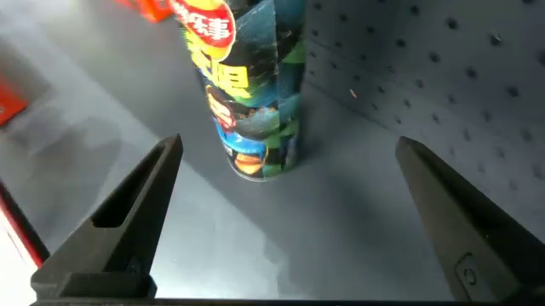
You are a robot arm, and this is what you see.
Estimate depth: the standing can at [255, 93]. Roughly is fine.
16 centimeters.
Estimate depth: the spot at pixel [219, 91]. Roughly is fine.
17 centimeters.
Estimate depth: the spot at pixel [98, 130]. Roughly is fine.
32 centimeters.
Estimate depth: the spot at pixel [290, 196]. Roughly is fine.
27 centimeters.
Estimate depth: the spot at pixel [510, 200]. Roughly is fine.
24 centimeters.
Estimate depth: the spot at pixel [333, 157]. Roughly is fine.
29 centimeters.
